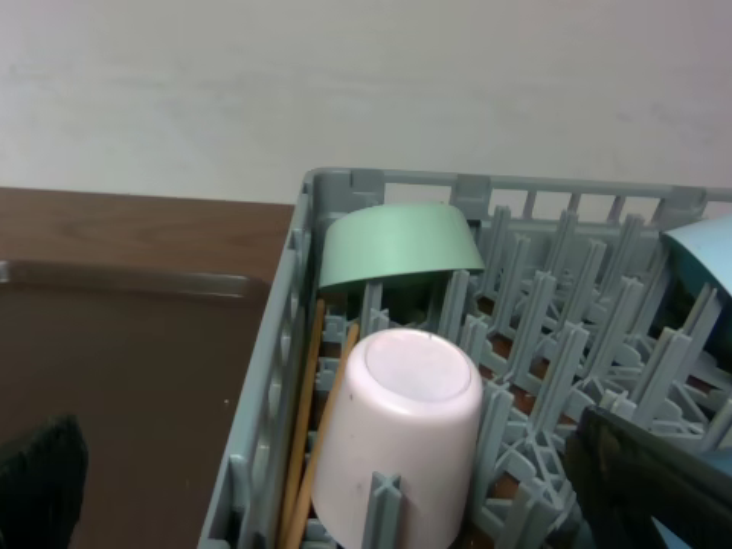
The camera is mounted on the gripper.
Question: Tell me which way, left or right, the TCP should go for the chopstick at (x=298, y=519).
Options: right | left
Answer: left

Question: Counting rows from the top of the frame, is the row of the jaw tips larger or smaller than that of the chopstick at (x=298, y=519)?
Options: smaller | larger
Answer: smaller

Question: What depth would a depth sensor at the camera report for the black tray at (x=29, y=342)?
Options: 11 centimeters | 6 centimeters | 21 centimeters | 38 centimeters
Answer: 38 centimeters

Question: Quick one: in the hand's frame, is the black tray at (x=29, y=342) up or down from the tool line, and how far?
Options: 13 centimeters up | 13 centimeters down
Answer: 13 centimeters down

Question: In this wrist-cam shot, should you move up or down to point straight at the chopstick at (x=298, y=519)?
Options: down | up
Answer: down

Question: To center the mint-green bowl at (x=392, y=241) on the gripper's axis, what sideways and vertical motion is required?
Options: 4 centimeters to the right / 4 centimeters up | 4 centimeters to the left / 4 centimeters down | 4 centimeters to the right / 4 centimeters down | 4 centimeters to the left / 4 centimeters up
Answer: 4 centimeters to the right / 4 centimeters down

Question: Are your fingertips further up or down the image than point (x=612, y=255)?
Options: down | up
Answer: down

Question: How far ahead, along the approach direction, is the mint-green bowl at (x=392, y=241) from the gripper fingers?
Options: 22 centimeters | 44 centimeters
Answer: 22 centimeters

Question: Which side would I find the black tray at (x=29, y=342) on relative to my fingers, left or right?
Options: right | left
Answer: left

